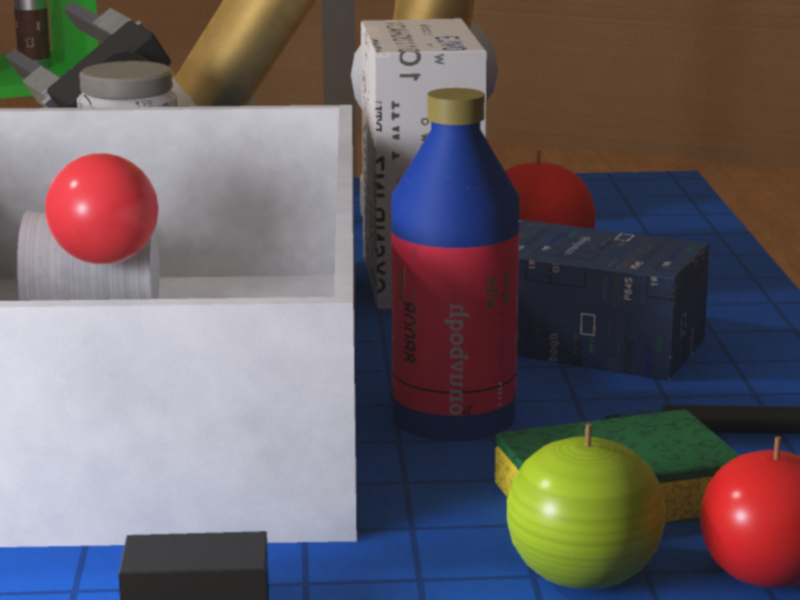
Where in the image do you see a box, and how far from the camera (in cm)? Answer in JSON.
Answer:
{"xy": [610, 299], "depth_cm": 102.0}

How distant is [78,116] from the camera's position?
115.6 centimetres

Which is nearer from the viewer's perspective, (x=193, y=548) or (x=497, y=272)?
(x=193, y=548)

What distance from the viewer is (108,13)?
1523 mm

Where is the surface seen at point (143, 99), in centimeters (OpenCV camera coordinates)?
(-18.0, -14.0, 122.2)

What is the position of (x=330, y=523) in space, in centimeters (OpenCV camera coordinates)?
(-3.3, 10.6, 82.6)

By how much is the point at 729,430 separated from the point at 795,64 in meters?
3.311

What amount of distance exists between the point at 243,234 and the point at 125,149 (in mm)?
97

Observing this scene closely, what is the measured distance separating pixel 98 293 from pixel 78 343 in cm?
28.2

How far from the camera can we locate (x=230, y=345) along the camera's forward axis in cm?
79.5

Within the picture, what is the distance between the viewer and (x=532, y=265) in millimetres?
1035

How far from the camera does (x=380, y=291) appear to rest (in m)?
1.135

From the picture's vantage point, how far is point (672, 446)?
86.2 centimetres

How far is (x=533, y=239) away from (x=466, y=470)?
21.4 centimetres

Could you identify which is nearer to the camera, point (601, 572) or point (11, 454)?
point (601, 572)

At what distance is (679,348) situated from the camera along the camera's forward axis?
3.379 feet

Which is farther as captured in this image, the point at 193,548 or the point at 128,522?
the point at 128,522

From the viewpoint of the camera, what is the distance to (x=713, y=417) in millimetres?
940
